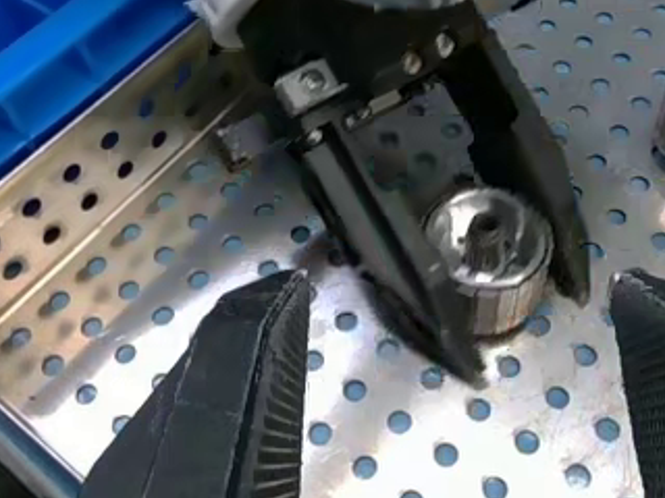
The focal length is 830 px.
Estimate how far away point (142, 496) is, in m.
0.064
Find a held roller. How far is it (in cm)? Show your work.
Location: (481, 247)
Edges: (466, 186), (525, 317)
Apparent span = √((525 − 466)² + (317 − 186)²) = 144 px
Physical span ≈ 3.9 cm
Distance from the camera = focal length × physical span / apparent span = 830 × 3.9 / 144 = 22.5 cm
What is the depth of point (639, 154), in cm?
25.4
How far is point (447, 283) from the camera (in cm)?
21.1
